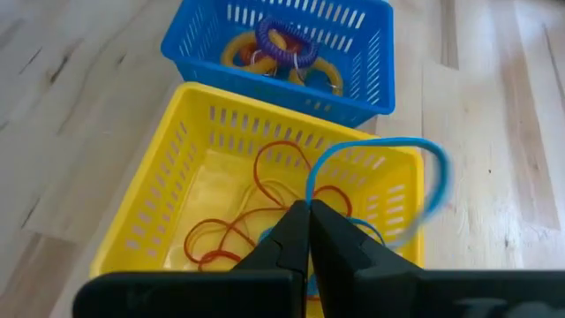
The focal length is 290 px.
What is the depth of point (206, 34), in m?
0.23
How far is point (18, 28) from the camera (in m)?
0.22
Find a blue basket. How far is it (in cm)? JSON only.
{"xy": [348, 25], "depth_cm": 25.0}
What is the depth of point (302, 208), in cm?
9.7
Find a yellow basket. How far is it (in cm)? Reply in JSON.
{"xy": [192, 179], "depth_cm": 19.4}
